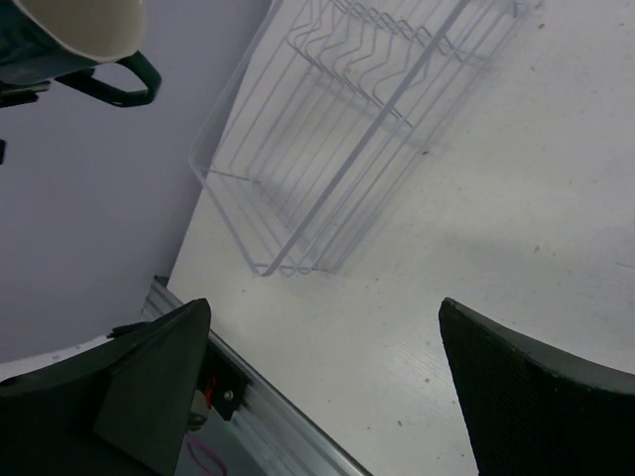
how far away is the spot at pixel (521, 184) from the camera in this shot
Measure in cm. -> 36.6cm
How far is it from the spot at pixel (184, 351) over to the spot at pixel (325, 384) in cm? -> 37.4cm
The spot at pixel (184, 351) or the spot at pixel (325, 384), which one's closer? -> the spot at pixel (184, 351)
